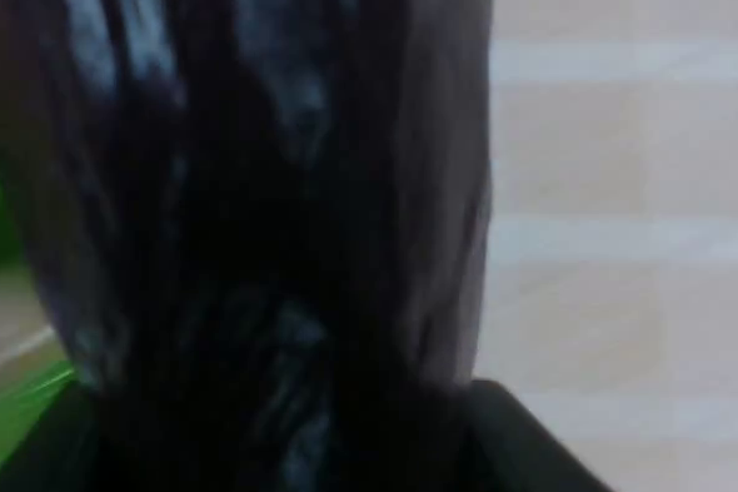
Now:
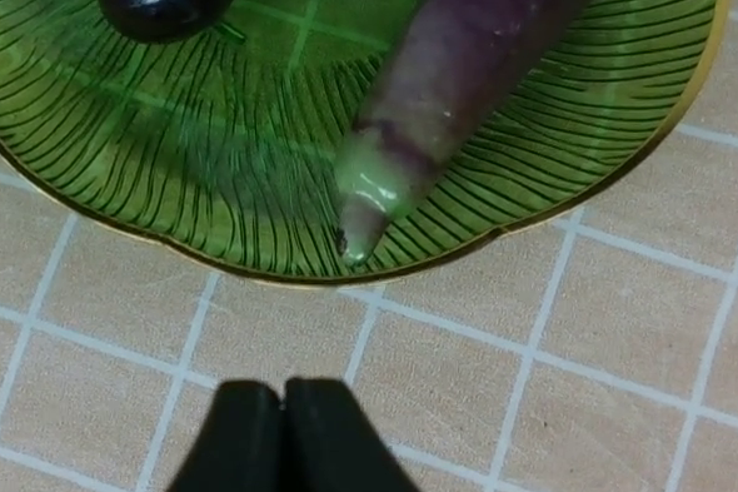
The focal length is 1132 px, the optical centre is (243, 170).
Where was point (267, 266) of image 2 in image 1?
out of view
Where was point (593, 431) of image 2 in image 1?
out of view
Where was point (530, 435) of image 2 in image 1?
out of view
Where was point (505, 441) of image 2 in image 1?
out of view
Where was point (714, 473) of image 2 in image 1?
out of view
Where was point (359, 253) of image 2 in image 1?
out of view
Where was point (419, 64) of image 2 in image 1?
out of view
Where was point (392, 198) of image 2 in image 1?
out of view
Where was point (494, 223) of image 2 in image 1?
out of view
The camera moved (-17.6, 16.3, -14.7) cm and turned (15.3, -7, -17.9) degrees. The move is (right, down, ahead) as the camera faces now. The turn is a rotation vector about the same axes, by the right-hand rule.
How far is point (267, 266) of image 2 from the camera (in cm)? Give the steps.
Same point in image 1: out of view, so can't triangulate
Depth ~ 32.7 cm
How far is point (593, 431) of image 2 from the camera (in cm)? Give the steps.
Same point in image 1: out of view, so can't triangulate
Depth ~ 33.7 cm
